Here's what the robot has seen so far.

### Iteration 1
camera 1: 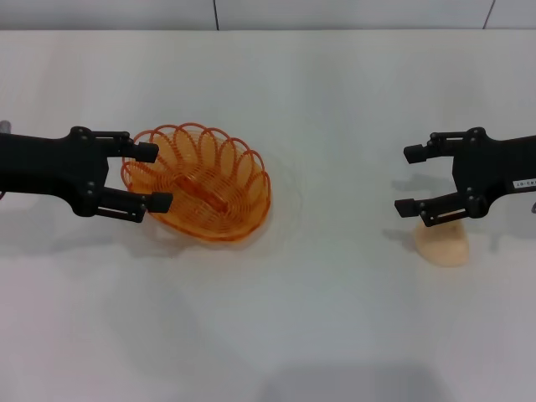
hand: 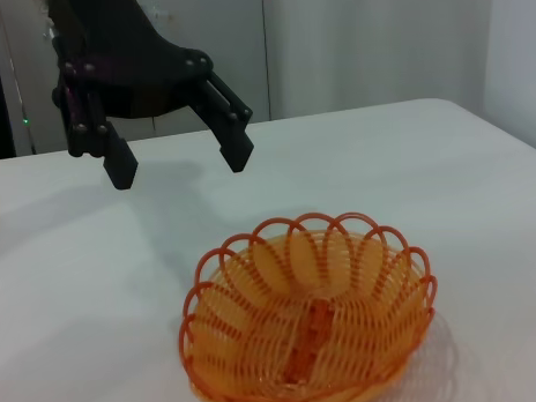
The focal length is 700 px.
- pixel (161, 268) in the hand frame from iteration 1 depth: 0.517 metres

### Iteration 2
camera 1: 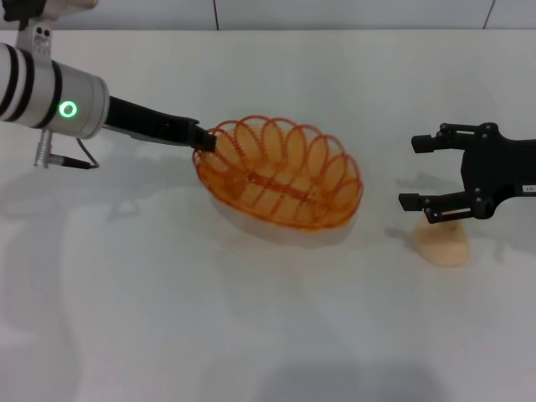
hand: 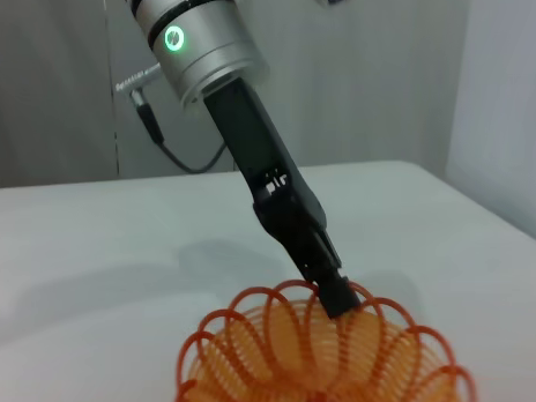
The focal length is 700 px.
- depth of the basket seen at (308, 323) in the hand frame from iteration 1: 0.428 metres
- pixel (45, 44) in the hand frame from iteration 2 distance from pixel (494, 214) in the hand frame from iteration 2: 1.311 metres
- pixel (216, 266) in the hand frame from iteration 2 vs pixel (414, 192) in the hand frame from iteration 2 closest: pixel (216, 266) in the hand frame from iteration 2
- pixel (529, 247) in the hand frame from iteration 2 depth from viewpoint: 0.651 metres
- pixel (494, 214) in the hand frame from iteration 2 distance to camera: 0.723 metres
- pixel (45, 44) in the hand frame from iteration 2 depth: 1.708 metres
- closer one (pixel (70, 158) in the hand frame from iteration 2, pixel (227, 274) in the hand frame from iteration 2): pixel (227, 274) in the hand frame from iteration 2
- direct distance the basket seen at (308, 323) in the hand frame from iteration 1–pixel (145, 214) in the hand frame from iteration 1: 0.220 metres
